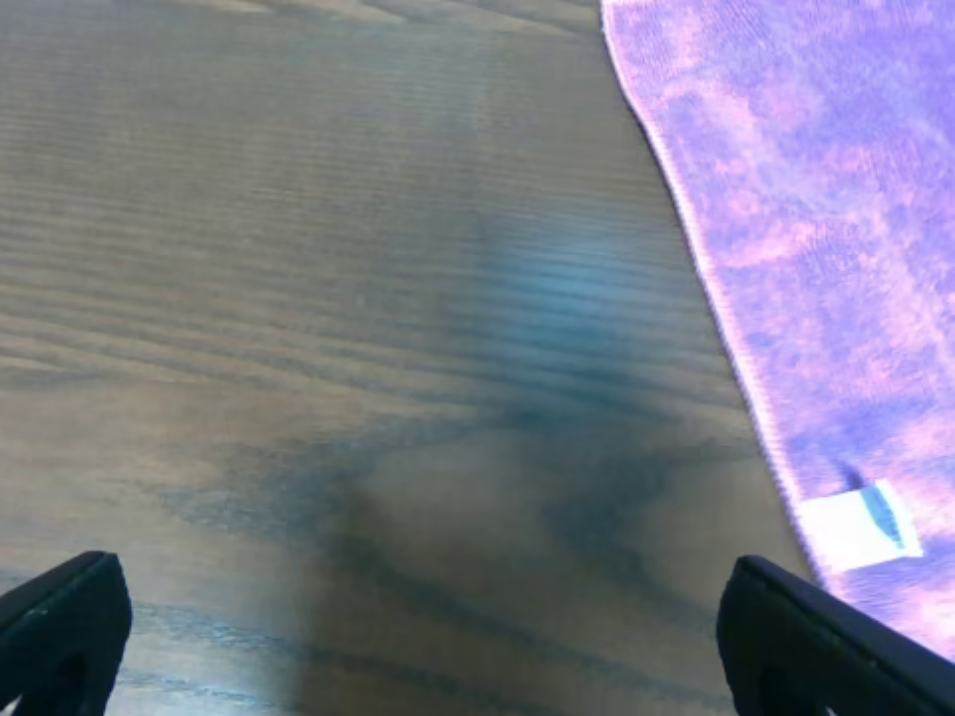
### Need to align with the purple cloth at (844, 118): what's my horizontal and vertical correction?
Right by 179 millimeters; up by 45 millimeters.

### In order to align with the white Scotch-Brite tag, should the arm translate left or right?
Right.

### What is the projected distance from the fingertips to the white Scotch-Brite tag along the approach direction?
83 millimeters.

